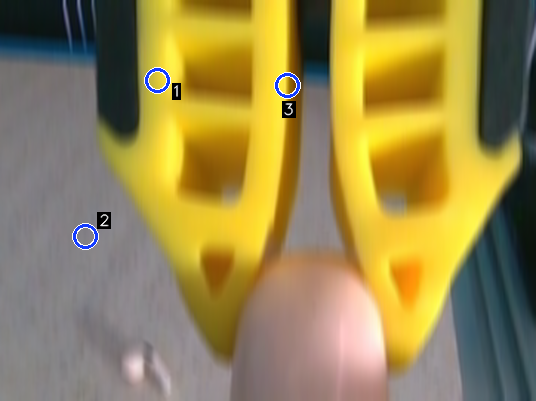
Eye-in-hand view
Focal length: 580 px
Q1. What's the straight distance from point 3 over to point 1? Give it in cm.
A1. 1.7 cm

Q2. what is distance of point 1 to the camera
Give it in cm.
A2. 7.7 cm

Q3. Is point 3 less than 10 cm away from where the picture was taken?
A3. Yes

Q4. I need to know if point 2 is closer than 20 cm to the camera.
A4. No

